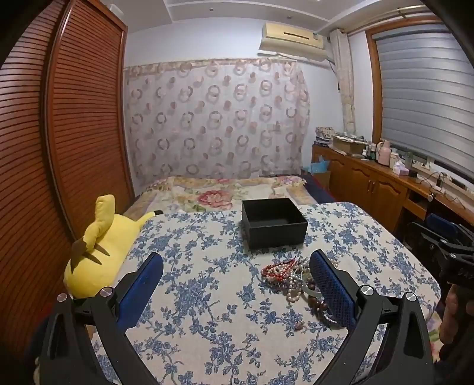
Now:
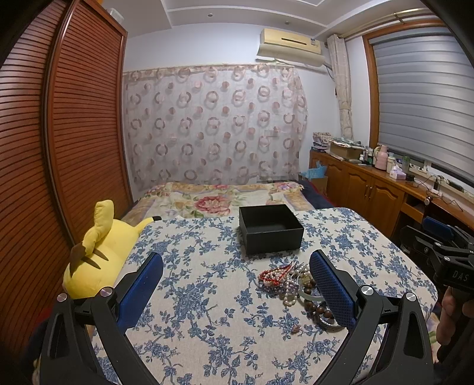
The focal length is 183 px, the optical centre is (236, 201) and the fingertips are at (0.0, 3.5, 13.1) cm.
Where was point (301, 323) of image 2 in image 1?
[304, 320]
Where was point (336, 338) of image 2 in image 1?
[340, 335]
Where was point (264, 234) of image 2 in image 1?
[268, 228]
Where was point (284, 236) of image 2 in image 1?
[288, 230]
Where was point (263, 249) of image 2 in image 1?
[266, 243]
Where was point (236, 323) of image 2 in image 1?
[238, 320]
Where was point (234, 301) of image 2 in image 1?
[236, 296]
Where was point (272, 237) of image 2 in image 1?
[275, 231]
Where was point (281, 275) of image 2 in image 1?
[284, 270]
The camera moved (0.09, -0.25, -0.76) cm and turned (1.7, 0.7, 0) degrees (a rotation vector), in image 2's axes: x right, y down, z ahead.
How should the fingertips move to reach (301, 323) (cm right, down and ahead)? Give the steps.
In image 1: (304, 320)
Lens distortion: too large to triangulate
Estimated depth ≈ 22.2 cm
Right of the camera ≈ 9.9 cm
Down from the camera ≈ 18.9 cm
Offset = (right, down, depth) − fingertips = (9.9, 18.9, 22.2) − (0.0, 3.5, 13.1) = (9.9, 15.4, 9.1) cm
Would the fingertips close on that exact spot? no
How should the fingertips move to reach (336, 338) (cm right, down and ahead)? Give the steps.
In image 1: (340, 335)
Lens distortion: too large to triangulate
Estimated depth ≈ 18.4 cm
Right of the camera ≈ 14.9 cm
Down from the camera ≈ 20.6 cm
Offset = (right, down, depth) − fingertips = (14.9, 20.6, 18.4) − (0.0, 3.5, 13.1) = (14.9, 17.1, 5.3) cm
Would the fingertips close on that exact spot? no
